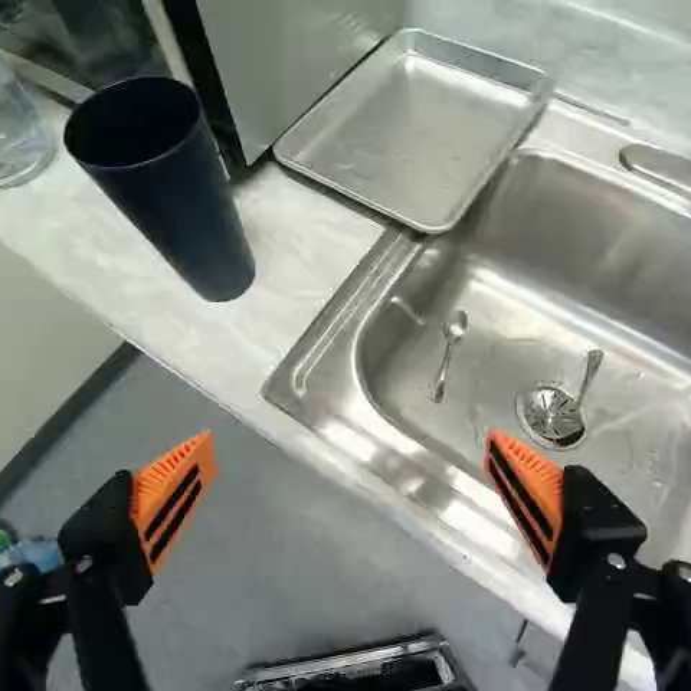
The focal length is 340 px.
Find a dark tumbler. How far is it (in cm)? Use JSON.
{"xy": [166, 179], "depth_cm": 21.2}
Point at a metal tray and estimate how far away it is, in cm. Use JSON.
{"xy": [415, 130], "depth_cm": 44.0}
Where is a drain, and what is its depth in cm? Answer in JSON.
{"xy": [550, 419], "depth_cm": 52.3}
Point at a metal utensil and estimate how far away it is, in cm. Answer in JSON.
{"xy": [586, 379], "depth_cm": 53.8}
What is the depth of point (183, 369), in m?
0.328
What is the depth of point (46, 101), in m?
0.467
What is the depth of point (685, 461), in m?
0.487
